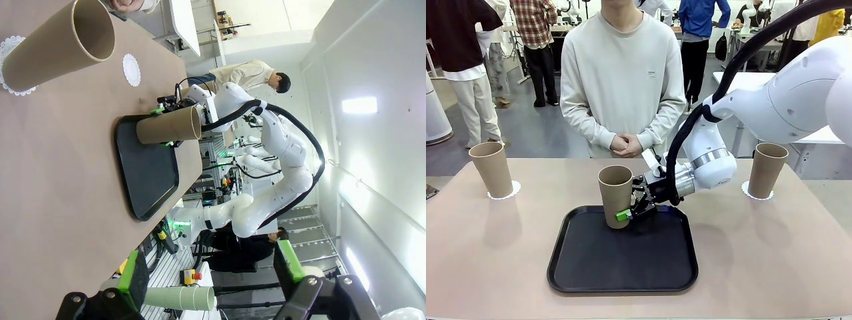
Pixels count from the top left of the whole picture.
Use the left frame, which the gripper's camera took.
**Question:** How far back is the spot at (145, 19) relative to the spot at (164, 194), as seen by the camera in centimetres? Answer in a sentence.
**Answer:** The gap is 79.8 centimeters.

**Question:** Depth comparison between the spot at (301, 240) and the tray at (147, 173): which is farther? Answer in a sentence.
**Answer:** The spot at (301, 240) is farther.

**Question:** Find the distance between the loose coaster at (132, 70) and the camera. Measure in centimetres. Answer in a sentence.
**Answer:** Its depth is about 61.6 centimeters.

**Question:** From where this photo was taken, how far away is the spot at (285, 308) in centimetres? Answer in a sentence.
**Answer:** That's 7.4 centimeters.

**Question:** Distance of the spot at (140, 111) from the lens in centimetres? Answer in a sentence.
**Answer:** Its depth is about 65.5 centimeters.

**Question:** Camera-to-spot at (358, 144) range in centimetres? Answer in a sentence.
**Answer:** The depth is 305.5 centimeters.

